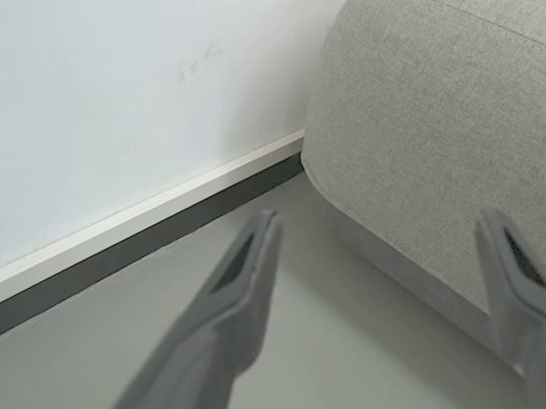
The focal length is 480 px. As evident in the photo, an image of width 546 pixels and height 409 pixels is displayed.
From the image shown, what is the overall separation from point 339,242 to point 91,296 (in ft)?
0.90

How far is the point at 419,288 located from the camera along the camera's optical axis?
0.46 meters

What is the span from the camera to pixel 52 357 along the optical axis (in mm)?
467

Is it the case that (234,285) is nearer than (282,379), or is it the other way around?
(234,285)

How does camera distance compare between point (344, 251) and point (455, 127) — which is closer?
point (455, 127)

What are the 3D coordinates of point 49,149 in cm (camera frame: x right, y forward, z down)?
(-17.7, 42.4, -4.5)

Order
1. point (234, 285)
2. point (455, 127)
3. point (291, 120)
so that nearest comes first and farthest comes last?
point (234, 285), point (455, 127), point (291, 120)

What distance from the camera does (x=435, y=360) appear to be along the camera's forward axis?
47.4 centimetres

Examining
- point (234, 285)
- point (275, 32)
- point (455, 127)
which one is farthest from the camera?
point (275, 32)

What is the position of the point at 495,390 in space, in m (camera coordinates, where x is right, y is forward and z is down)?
(0.218, 0.447, 0.186)

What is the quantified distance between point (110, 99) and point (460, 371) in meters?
0.41

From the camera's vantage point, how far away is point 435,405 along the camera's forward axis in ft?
1.44

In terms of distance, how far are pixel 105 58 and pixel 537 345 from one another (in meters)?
0.41

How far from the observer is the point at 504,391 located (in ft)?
1.46

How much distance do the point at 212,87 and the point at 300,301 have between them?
243 millimetres

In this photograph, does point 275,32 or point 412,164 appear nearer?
point 412,164

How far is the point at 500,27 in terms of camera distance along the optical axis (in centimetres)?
31.8

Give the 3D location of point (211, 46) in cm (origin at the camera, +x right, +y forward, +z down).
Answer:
(-5.8, 47.3, -15.2)

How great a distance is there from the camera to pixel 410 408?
1.434 ft

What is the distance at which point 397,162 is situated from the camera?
393 millimetres

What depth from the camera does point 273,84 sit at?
1.846 feet

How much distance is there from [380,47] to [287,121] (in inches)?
9.93

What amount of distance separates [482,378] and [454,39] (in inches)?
13.10
